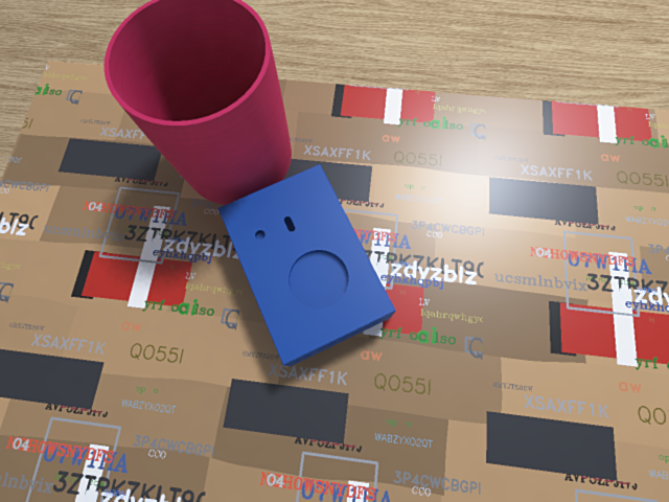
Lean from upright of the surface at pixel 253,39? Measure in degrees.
~0°
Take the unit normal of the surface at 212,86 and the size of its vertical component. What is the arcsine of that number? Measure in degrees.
~2°
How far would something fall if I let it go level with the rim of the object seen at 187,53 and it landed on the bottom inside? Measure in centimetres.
~10.7 cm
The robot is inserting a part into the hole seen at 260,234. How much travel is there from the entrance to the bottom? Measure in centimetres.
~0.4 cm
